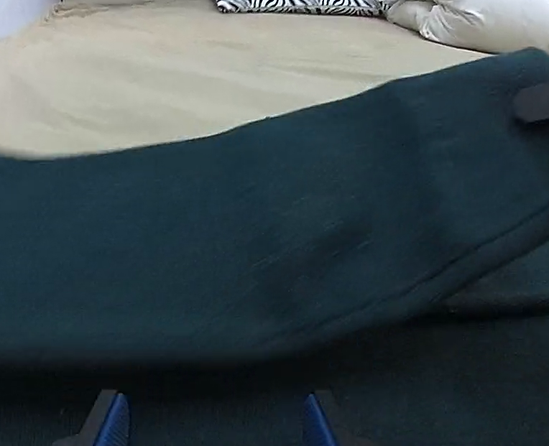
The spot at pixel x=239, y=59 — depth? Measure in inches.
Close to 24.1 in.

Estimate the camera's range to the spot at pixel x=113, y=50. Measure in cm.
It's roughly 68.4 cm from the lens.

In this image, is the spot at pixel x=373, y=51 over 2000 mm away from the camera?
No.

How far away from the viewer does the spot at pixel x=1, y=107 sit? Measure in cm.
Its depth is about 41.5 cm.

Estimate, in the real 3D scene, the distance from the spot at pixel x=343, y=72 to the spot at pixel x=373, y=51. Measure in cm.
~25.0 cm

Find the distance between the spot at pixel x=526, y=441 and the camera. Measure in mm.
Depth: 134 mm.

